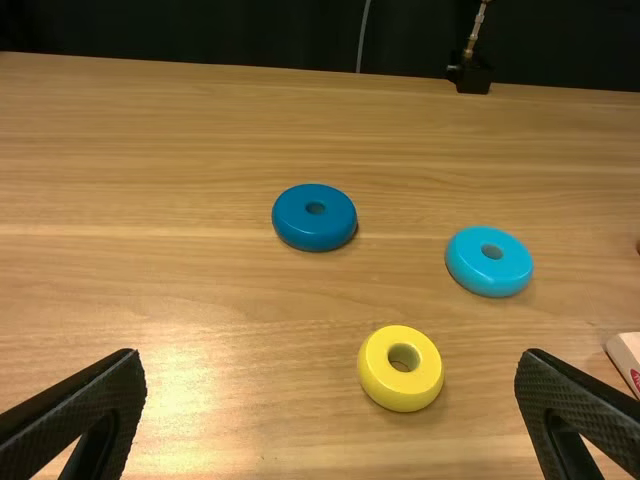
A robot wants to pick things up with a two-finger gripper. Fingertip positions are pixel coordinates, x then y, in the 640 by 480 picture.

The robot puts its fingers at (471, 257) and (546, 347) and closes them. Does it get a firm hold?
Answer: No

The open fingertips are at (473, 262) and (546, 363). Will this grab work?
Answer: No

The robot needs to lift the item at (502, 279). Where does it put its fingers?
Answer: [[434, 242], [540, 294]]

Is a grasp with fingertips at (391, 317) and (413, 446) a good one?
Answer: Yes

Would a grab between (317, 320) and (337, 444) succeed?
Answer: No

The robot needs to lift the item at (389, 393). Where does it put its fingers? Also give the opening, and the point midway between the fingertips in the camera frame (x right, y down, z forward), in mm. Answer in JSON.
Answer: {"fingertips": [[342, 346], [456, 404]], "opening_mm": 70, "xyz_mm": [42, 78, 224]}

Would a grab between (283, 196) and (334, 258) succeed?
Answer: Yes

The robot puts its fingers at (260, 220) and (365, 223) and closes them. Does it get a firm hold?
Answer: Yes

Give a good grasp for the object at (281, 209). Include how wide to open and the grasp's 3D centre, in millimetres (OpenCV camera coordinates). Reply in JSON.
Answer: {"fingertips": [[258, 217], [368, 227]], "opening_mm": 88, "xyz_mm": [-8, -12, 314]}

